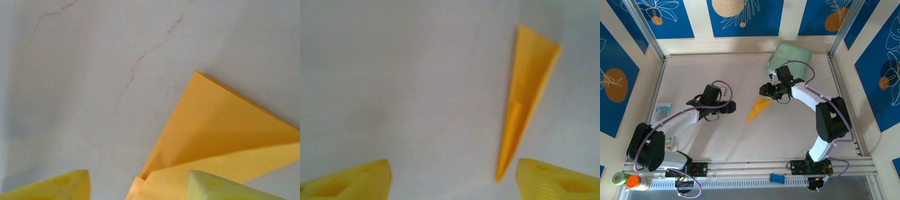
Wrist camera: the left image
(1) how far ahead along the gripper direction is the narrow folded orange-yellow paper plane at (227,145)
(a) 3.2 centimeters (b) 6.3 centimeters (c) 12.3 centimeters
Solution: (b)
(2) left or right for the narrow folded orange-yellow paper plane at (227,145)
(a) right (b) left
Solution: (a)
